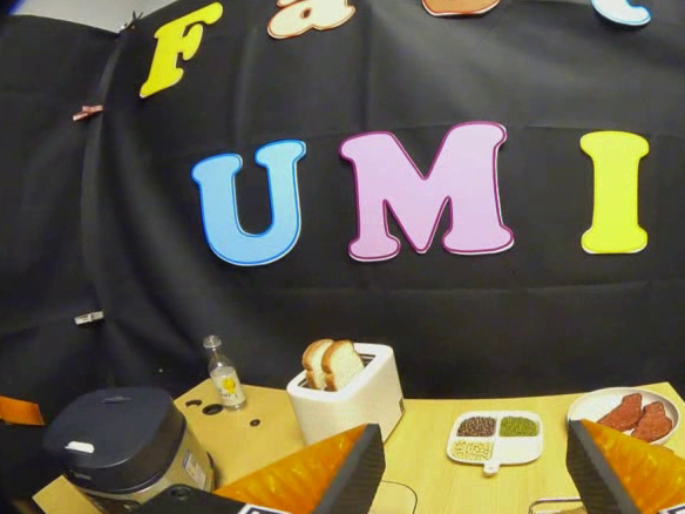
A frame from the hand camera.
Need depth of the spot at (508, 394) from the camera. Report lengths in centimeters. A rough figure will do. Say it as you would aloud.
Seventy-six centimetres
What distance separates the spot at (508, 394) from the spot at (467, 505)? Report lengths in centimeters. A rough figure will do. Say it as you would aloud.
Forty-three centimetres
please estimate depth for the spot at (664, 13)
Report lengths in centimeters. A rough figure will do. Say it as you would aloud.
Fifty-one centimetres
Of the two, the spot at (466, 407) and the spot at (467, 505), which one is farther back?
The spot at (466, 407)
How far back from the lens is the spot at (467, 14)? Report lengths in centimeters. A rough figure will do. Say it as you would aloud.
Sixty-nine centimetres
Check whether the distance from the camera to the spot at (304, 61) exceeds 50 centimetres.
Yes
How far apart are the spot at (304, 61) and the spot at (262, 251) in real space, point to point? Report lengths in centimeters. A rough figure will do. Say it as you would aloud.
Fifty-three centimetres
